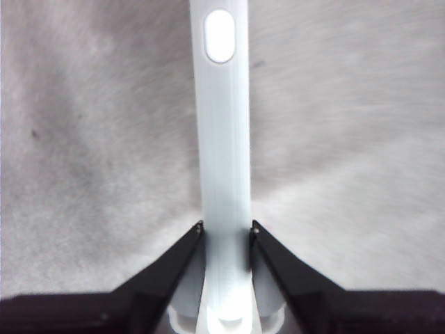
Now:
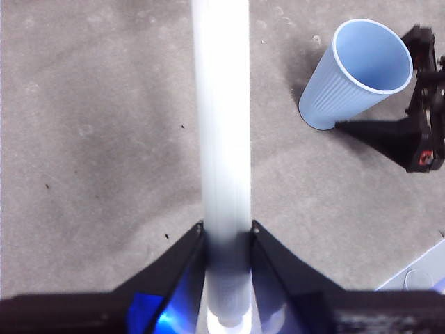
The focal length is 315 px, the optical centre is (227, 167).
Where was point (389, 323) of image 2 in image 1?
on the gripper
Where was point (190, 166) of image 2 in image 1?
[259, 136]
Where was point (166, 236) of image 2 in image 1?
hidden
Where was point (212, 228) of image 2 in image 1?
moved
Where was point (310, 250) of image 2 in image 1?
hidden
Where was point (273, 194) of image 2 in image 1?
[378, 201]
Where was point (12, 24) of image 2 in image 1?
out of view
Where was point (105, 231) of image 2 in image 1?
[117, 219]
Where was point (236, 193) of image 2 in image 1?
moved
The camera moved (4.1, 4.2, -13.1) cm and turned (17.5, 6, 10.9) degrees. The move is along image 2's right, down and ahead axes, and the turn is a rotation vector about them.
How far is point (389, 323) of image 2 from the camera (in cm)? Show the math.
Match in image 1: it moves with the camera, so can't triangulate
Estimated depth ≈ 5.2 cm
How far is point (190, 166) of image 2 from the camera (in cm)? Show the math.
Match in image 1: (259, 136)
Lens distortion: small
Corrected for the turn = (259, 136) rotated by (-17.5, -6, -10.9) degrees = (229, 230)
Disparity in y = 230 - 166 = 64 px
Pixels from centre = 230 - 167 = 63 px
Depth = (focal length × move down - pixels from centre × move ahead) / disparity = (315 × 4.2 - 63 × (-13.1)) / 64 = (1323 - (-825.3)) / 64 = 2148.3 / 64 = 33.6 cm
